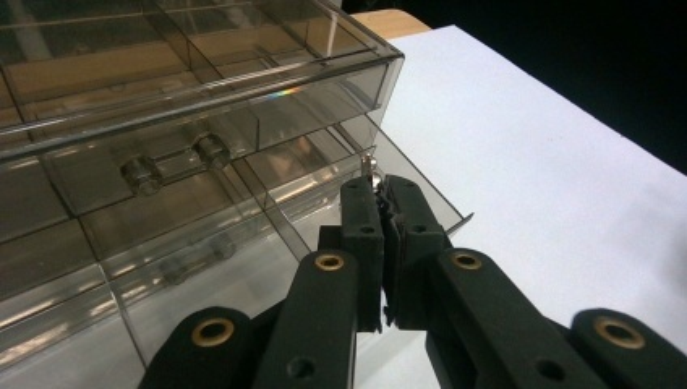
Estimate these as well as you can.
quick q: pixel <438, 120> farther from cam than pixel <135, 166>? Write 1 for yes and 0 for no. -> 1
Which is farther from the spot the photo was taken from, pixel <316, 34> or pixel <362, 54>? -> pixel <316, 34>
Camera distance of pixel <401, 305>, in inches? -> 3.2 inches
Figure out whether pixel <439, 297> or pixel <342, 138> is nearer the camera. -> pixel <439, 297>
What's the spatial distance between pixel <135, 166> and pixel <401, 305>, in inches? -> 3.8 inches
Say how far pixel <438, 120> is from pixel <342, 138>. Answer in inches. -> 6.5 inches
